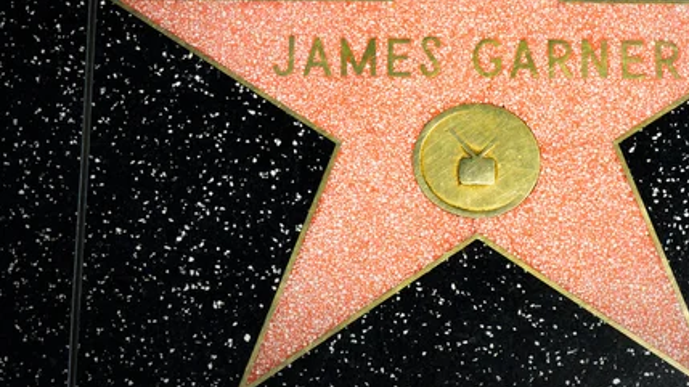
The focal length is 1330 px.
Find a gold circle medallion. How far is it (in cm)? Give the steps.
Location: (476, 159)
Opposite edges: (413, 158), (538, 162)
Span in pixels = √((538 − 413)² + (162 − 158)²) = 125 px
True span ≈ 14.5 cm
Distance from the camera = focal length × true span / span in pixels = 1330 × 14.5 / 125 = 154.3 cm
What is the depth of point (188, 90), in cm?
155.8
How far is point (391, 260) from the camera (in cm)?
153.3
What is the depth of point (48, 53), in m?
1.560
